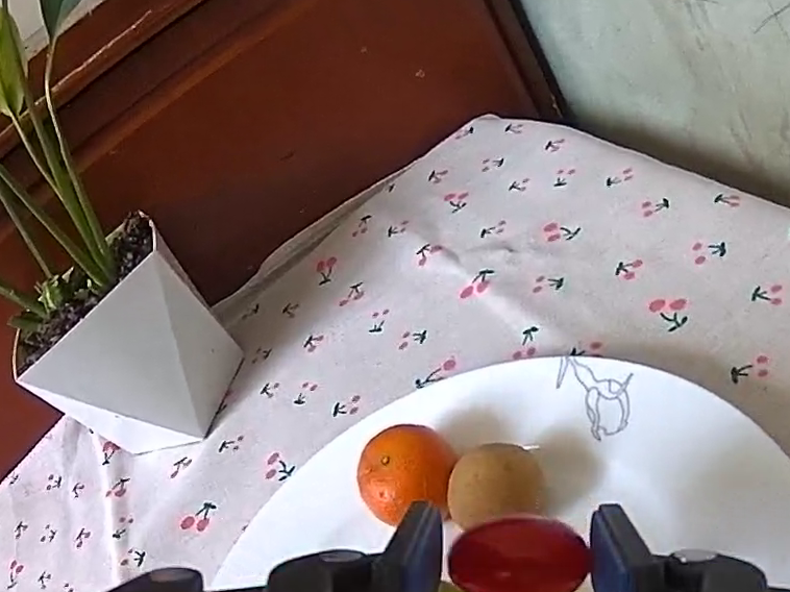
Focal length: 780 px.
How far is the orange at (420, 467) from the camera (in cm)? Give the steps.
True span ≈ 3.1 cm
Opposite edges: (358, 487), (455, 457)
Span in the image = √((455 - 358)² + (487 - 457)²) = 102 px
Depth = focal length · true span / span in the image = 780 · 3.1 / 102 = 23.7 cm
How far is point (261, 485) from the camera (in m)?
0.301
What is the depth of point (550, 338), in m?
0.284
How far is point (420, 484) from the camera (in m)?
0.225
